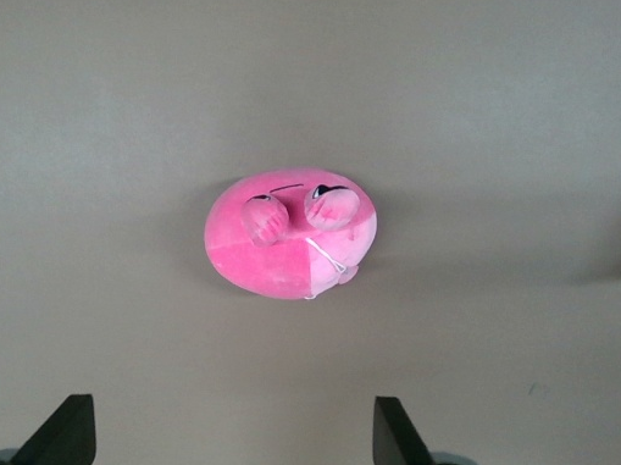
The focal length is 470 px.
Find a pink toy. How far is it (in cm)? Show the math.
Location: (290, 233)
Edges: (205, 233), (375, 233)
Apparent size = 375 - 205 = 170 px
Real size: about 18.4 cm
Distance = focal length * real size / apparent size = 470 * 18.4 / 170 = 50.9 cm
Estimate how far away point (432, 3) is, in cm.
56.4
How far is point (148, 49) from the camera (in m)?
0.57
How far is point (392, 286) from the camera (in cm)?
62.1
